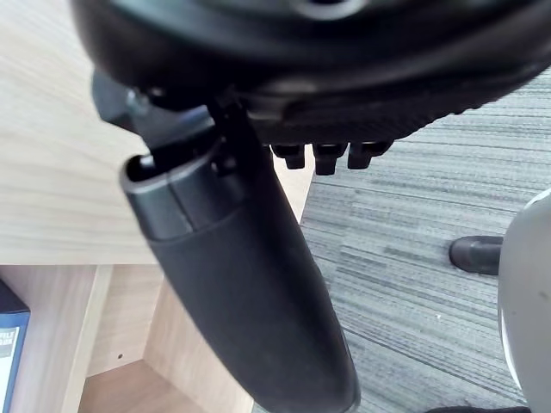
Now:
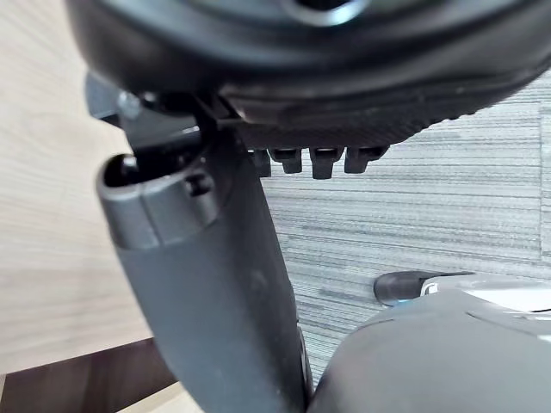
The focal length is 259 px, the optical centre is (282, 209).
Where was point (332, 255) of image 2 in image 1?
[404, 212]
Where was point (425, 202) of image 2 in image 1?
[528, 160]
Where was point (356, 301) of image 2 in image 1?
[426, 263]
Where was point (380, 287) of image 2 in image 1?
[458, 251]
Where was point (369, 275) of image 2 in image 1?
[445, 237]
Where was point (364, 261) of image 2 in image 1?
[441, 221]
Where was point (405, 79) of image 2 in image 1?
on the gripper
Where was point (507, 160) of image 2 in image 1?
out of view
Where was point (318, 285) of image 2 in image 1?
[383, 242]
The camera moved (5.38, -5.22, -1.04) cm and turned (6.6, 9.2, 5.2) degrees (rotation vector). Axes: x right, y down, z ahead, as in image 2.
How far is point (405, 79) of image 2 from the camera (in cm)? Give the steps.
Same point in image 1: it moves with the camera, so can't triangulate
Depth by eye ~ 4.7 cm
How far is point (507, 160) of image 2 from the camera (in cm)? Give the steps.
Same point in image 1: out of view, so can't triangulate
Depth by eye ~ 52.7 cm
